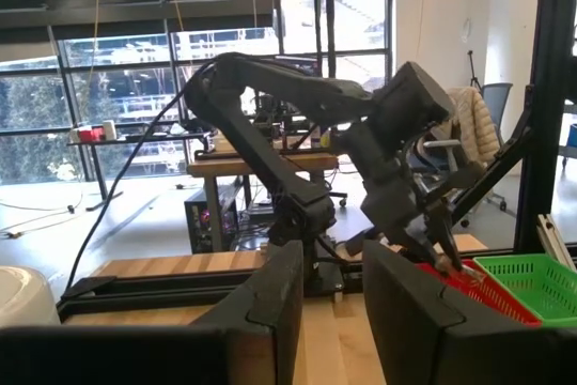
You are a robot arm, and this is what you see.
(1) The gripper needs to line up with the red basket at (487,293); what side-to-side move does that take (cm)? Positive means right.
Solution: 23.1
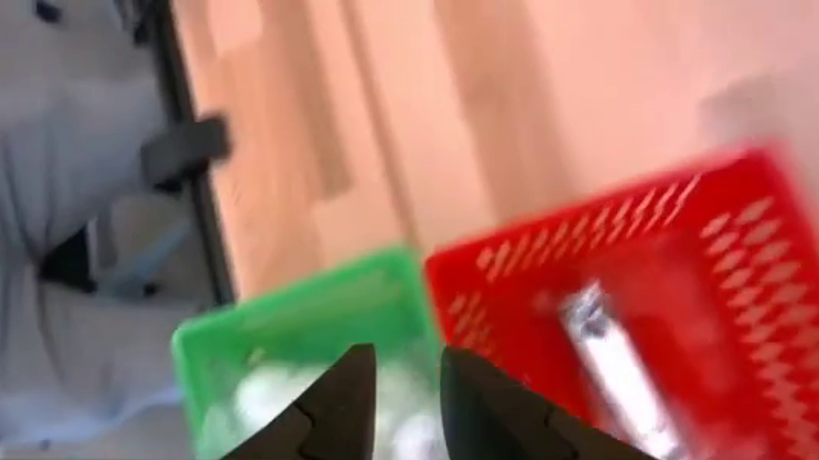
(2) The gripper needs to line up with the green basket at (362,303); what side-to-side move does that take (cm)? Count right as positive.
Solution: -1.1
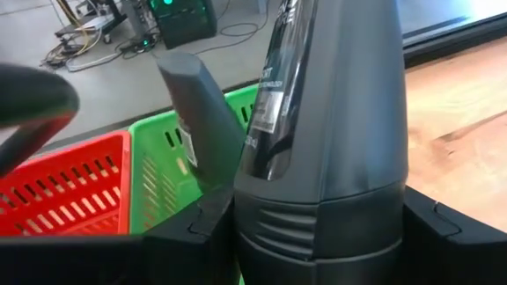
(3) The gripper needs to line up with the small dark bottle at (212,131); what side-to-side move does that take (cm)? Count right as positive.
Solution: -4.3
